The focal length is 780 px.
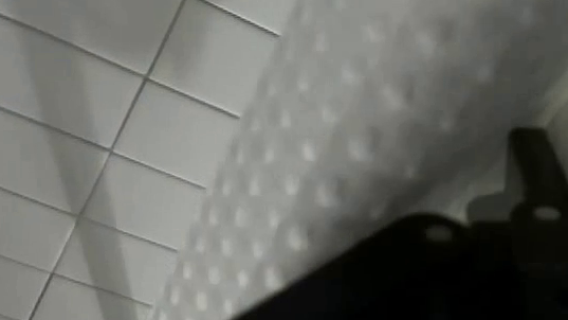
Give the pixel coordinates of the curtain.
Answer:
[409, 39]

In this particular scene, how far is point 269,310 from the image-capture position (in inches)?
4.14

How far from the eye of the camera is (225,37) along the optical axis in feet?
1.553

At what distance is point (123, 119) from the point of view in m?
0.524

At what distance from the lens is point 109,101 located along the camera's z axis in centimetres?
51.5

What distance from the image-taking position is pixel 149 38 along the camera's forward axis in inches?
19.03

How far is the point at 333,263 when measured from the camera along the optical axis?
0.115 m

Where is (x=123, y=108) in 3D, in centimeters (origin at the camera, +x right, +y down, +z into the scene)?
(-10.0, -3.4, 51.8)

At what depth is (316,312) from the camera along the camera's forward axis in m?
0.104

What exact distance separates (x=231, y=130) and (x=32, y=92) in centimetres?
12.5

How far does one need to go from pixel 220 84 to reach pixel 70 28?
0.093 m

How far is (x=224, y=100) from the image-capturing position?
503 millimetres

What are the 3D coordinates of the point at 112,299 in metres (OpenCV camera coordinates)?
(-0.128, 0.105, 0.634)
